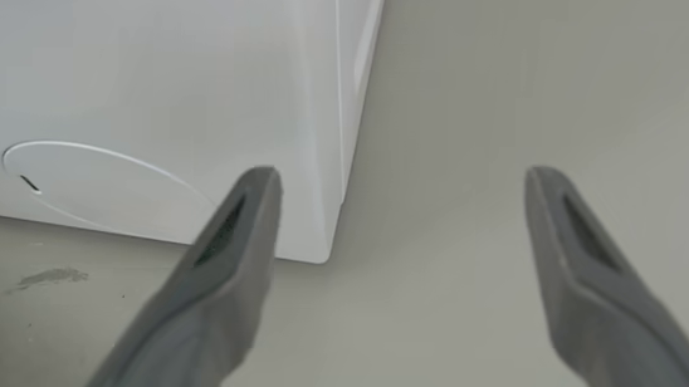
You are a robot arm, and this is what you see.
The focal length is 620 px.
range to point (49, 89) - 10.5 inches
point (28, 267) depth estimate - 16.7 inches
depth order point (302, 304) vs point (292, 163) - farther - point (302, 304)
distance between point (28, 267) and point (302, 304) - 7.2 inches
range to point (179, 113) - 10.6 inches
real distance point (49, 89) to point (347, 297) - 8.8 inches
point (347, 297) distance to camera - 16.4 inches
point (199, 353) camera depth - 3.1 inches
